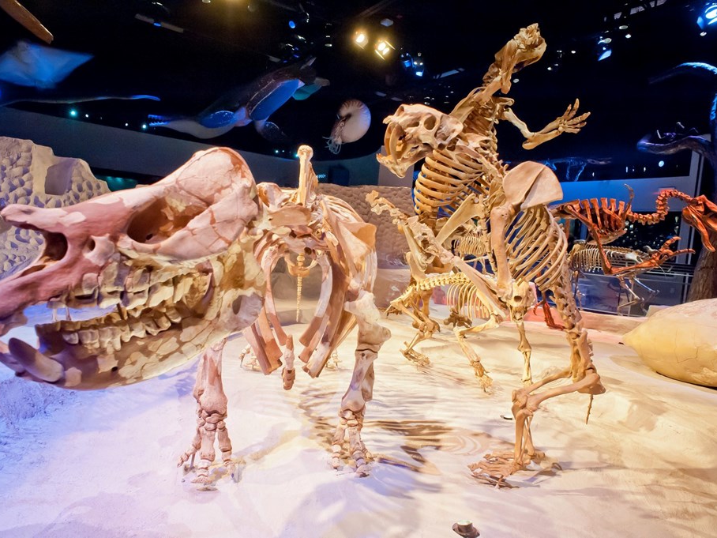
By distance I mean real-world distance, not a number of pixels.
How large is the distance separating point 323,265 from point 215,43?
3968 mm

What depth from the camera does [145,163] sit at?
4.75 m

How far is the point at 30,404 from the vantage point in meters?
3.09

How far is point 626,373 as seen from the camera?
185 inches

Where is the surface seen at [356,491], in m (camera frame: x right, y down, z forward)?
(-0.01, 1.35, 2.50)

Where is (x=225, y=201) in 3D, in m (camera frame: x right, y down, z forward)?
(-0.43, -0.22, 1.32)

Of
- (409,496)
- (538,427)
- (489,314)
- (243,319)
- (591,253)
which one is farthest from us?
(591,253)

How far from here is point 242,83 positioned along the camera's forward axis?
532 centimetres

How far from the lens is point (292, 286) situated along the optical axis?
770 centimetres

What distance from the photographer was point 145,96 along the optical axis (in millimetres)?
4756

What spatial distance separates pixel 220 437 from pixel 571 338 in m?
2.41

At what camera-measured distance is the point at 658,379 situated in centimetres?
458

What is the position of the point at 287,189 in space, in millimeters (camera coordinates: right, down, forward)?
(-448, -496, 2586)

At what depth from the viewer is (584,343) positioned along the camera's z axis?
280 centimetres

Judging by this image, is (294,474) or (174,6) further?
(174,6)

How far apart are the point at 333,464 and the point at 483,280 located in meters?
1.59

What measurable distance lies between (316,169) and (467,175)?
3855 mm

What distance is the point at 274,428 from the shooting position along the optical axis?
3251 mm

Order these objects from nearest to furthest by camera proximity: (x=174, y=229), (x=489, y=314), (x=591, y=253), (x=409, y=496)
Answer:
(x=174, y=229) < (x=409, y=496) < (x=489, y=314) < (x=591, y=253)

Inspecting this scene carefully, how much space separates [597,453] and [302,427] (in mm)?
2342

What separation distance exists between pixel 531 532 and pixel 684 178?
257 inches

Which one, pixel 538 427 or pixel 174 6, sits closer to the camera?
pixel 538 427

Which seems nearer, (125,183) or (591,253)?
(125,183)
